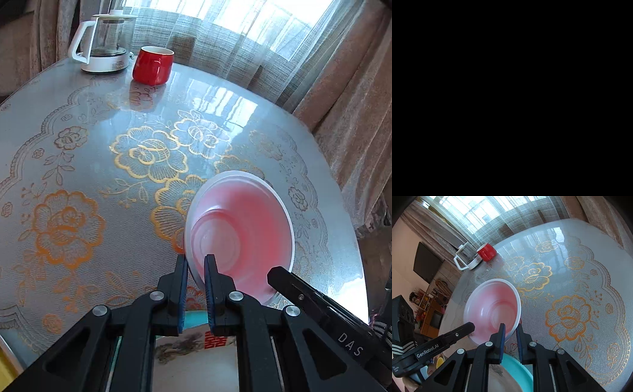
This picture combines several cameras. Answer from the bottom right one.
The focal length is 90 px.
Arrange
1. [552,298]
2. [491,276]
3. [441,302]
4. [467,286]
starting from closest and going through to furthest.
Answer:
[552,298]
[491,276]
[467,286]
[441,302]

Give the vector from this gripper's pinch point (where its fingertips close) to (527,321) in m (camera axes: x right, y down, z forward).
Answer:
(0.033, 0.004, 0.053)

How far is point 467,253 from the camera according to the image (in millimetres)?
484

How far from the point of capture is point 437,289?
5.504 feet

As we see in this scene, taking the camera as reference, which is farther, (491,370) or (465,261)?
(465,261)

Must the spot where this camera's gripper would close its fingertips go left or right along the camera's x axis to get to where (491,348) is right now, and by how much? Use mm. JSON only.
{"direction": "left", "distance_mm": 18}

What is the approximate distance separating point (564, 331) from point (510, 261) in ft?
1.00

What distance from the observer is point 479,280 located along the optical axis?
0.40 m

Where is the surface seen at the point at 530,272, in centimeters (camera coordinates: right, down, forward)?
(5.6, -8.1, 25.0)

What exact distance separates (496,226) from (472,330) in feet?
3.13

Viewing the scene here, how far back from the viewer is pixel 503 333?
0.10 metres

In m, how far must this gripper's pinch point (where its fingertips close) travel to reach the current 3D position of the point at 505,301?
0.07

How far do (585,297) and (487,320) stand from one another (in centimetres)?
20.4

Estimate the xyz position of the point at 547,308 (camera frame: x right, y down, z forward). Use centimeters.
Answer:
(7.2, 1.4, 17.3)

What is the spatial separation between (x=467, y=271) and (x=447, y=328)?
17.31 inches

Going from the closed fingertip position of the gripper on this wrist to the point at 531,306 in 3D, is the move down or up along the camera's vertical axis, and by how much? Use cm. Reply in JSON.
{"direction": "up", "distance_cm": 2.6}

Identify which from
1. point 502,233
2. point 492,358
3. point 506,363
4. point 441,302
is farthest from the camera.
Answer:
point 441,302

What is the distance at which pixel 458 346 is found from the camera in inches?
10.15

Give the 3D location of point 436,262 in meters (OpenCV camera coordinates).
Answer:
(-1.194, -0.631, 1.029)

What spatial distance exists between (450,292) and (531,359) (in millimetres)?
2038

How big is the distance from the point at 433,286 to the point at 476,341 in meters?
2.37

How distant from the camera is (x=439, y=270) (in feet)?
4.12

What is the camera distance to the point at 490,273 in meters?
0.38

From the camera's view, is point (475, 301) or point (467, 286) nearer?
point (475, 301)

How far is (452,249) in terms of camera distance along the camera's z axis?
0.74m

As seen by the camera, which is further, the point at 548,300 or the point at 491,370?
the point at 548,300

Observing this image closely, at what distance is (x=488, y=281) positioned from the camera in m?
0.17
